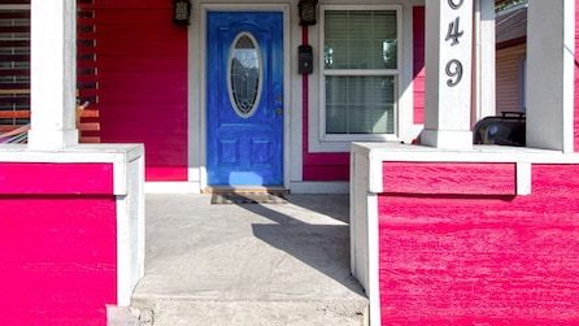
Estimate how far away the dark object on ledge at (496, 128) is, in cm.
292.8
